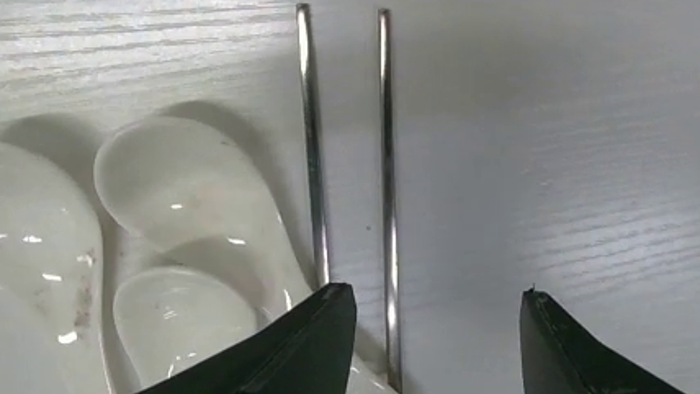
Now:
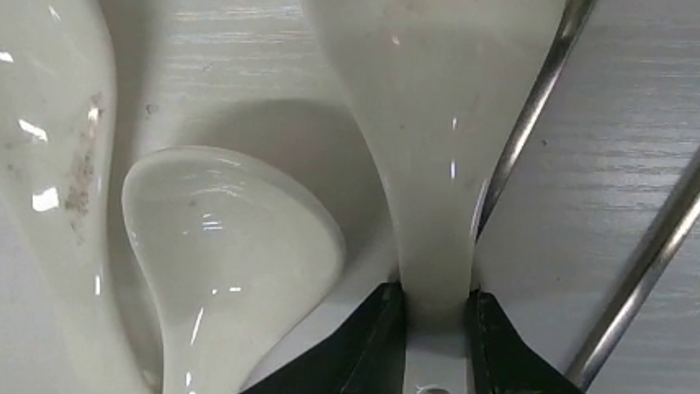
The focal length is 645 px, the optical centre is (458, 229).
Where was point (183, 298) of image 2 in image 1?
[157, 365]
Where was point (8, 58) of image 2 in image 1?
[37, 240]
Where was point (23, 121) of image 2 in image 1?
[46, 274]
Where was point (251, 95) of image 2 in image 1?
[184, 232]
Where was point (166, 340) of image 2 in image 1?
out of view
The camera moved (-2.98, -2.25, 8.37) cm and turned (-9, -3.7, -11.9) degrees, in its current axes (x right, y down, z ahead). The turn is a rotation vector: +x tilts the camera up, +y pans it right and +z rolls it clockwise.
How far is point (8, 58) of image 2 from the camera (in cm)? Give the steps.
Same point in image 1: (37, 240)
Lens distortion: small
Without the rotation = (37, 240) rotated by (9, 3.7, 11.9) degrees = (103, 59)
Shift in x = 103 − 8 = 95 px
Pixels from centre = 103 − 458 = -355 px
Depth = (focal length × move right − pixels from centre × move ahead) / shift = (645 × (-2.98) − (-355) × 8.37) / 95 = (-1922.1 − (-2971.35)) / 95 = 1049.25 / 95 = 11.0 cm
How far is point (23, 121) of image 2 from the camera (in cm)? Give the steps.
Same point in image 1: (46, 274)
Lens distortion: small
Without the rotation = (46, 274) rotated by (9, 3.7, 11.9) degrees = (108, 94)
Shift in x = 108 − 23 = 85 px
Pixels from centre = 108 − 458 = -350 px
Depth = (focal length × move right − pixels from centre × move ahead) / shift = (645 × (-2.98) − (-350) × 8.37) / 85 = (-1922.1 − (-2929.5)) / 85 = 1007.4 / 85 = 11.9 cm
